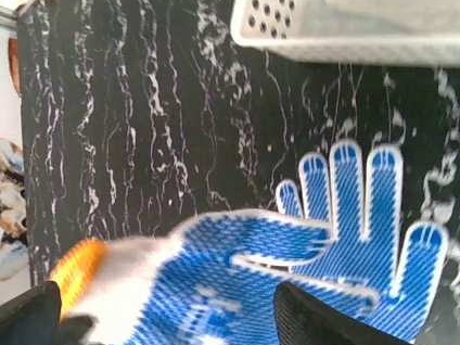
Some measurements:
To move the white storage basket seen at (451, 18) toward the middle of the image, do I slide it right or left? left
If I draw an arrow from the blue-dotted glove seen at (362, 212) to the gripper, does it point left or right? left
